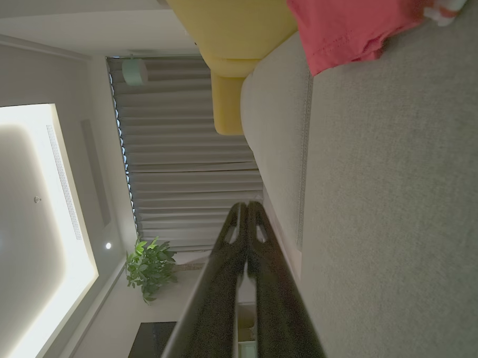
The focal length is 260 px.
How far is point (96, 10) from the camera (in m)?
1.51
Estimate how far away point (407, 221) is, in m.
0.16
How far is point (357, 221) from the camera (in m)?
0.22
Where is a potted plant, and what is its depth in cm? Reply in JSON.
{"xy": [150, 268], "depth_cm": 338.9}
